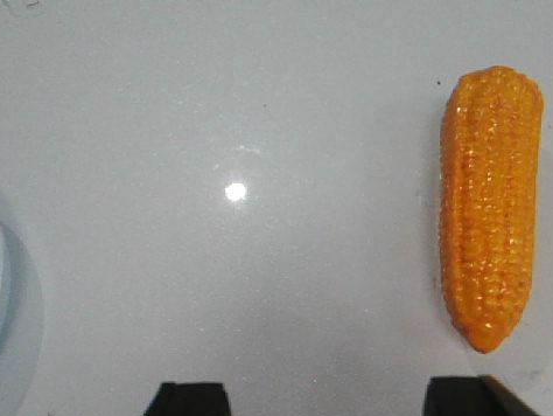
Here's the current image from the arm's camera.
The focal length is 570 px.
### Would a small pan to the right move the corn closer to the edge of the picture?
No

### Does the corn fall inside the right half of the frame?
Yes

